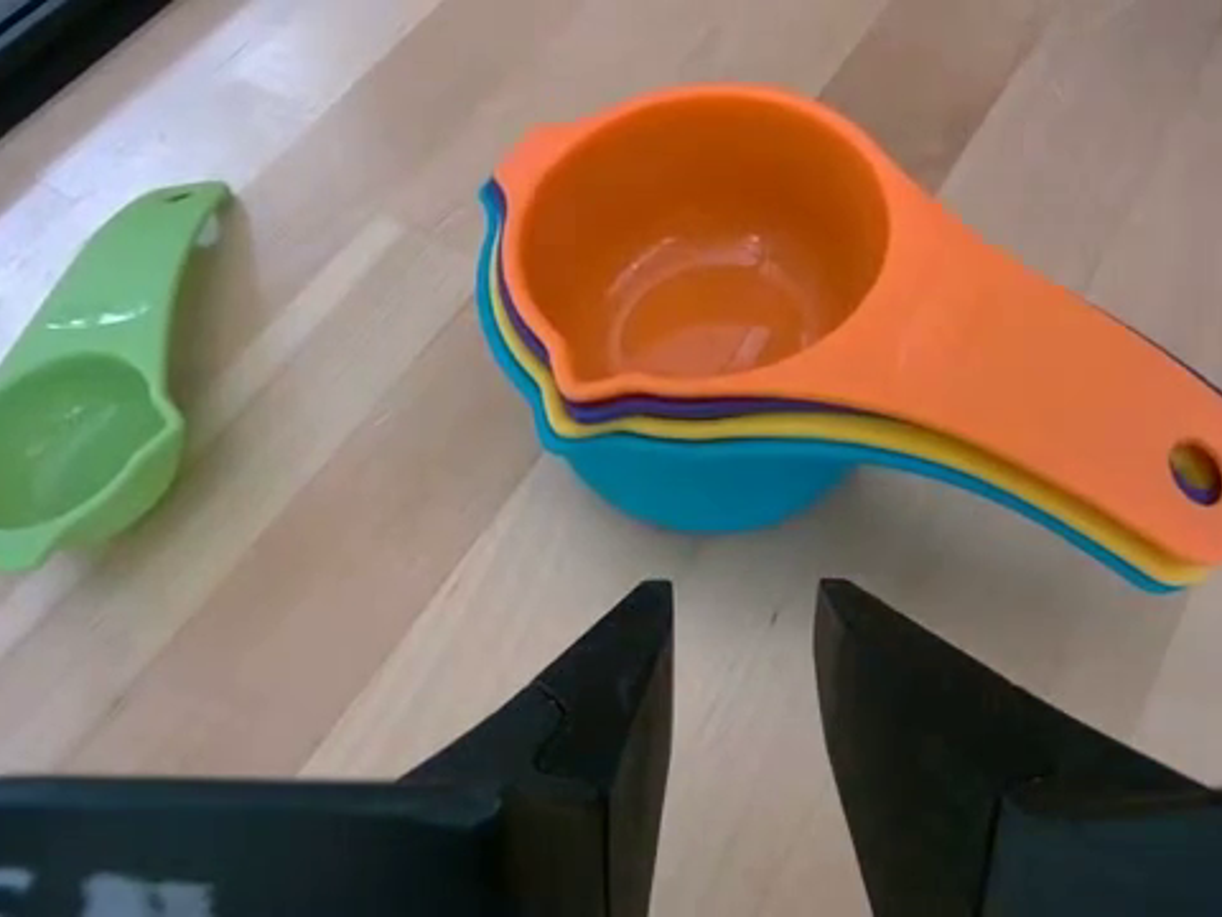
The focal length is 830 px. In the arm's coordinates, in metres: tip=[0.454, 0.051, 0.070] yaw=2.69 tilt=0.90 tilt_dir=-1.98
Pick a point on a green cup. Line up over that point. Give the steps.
Green cup: pixel (72, 419)
Where the gripper would land: (734, 737)
Gap right in the picture ≈ -0.165 m
Gap up in the picture ≈ 0.078 m
Picture right, in the arm's axes = (cos(yaw), sin(yaw)) = (cos(2.69), sin(2.69)) = (-0.900, 0.436)
Picture up, in the arm's axes = (-sin(yaw), cos(yaw)) = (-0.436, -0.900)
Move = gap right × picture right + gap up × picture up = -0.165 × (-0.900, 0.436) + 0.078 × (-0.436, -0.900) = (0.114, -0.142) m
Goal = tip + move = (0.454, 0.051) + (0.114, -0.142) = (0.568, -0.091) m
Length of the move = √(0.114² + (-0.142)²) = 0.182 m
Lined up before moving (within 0.02 m)? 0.182 ≥ 0.02, so no
